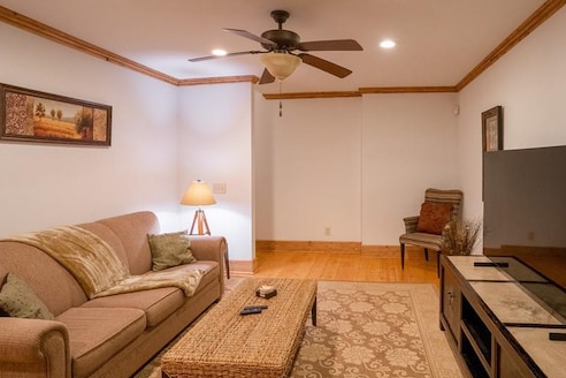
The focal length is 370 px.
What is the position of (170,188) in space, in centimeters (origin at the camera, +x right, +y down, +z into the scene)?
(-146, -1, 490)

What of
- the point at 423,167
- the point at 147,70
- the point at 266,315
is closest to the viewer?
the point at 266,315

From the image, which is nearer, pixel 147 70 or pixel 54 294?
pixel 54 294

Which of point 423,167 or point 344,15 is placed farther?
point 423,167

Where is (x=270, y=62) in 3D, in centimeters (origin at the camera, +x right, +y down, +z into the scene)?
(-8, -87, 255)

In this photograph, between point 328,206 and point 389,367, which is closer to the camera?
point 389,367

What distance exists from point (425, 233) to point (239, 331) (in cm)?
344

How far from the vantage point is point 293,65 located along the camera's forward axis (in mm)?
2594

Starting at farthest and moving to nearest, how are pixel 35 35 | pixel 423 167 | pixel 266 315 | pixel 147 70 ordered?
pixel 423 167, pixel 147 70, pixel 35 35, pixel 266 315

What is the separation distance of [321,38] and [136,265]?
258 cm

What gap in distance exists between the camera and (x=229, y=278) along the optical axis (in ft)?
15.1

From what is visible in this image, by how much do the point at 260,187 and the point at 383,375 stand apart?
399cm

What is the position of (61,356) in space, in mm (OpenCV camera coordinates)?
(-1038, 786, 1803)

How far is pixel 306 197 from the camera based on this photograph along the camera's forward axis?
19.5 feet

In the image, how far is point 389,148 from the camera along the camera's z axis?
5.42m

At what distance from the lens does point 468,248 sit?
389 cm

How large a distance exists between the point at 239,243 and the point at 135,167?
5.22 feet

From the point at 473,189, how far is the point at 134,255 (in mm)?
3841

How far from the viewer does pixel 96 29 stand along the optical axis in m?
3.07

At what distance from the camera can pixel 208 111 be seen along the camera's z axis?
16.0ft

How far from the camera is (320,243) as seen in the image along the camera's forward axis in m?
5.94

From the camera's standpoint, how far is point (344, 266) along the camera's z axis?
5.11m

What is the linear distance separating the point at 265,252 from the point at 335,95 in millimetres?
2722
